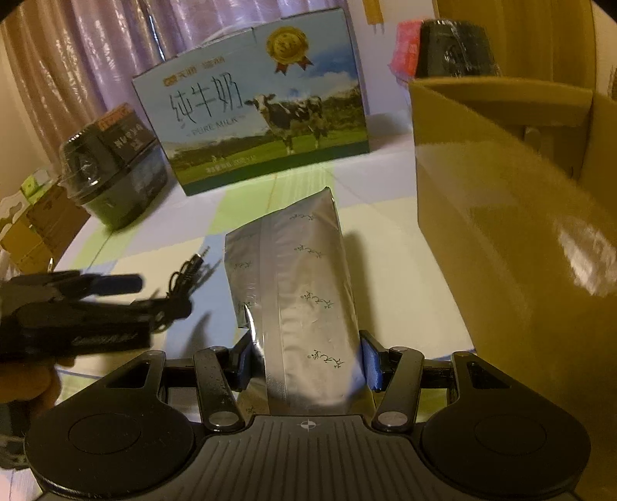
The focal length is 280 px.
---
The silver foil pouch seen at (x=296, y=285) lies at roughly 13.3 cm from the camera.
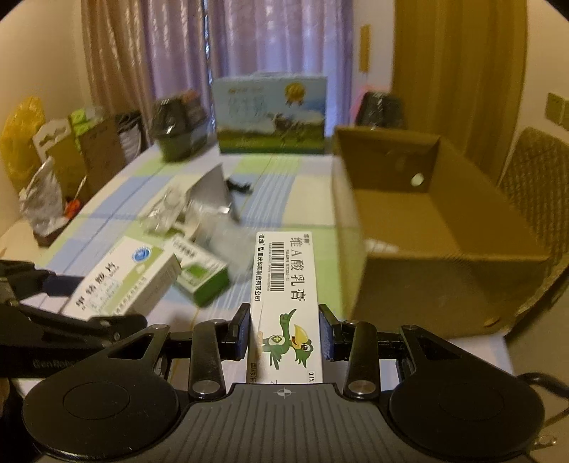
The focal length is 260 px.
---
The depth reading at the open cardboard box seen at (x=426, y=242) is 38.4 cm.
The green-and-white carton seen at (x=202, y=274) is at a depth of 31.0 cm.
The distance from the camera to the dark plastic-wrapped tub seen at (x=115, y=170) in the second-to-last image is 33.1 cm.
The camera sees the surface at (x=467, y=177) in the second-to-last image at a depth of 11.9 cm.
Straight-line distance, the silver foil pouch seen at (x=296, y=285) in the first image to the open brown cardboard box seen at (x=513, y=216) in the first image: 9.8 cm.
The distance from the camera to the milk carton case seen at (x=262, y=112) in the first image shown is 31.4 cm.
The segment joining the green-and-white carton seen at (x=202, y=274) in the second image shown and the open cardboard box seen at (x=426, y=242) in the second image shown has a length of 33.8 cm.
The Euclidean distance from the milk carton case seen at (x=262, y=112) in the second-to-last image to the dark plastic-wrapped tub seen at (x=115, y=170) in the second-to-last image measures 22.5 cm.
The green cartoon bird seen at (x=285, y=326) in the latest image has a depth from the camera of 12.6 cm.
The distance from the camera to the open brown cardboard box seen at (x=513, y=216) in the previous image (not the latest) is 8.7 cm.
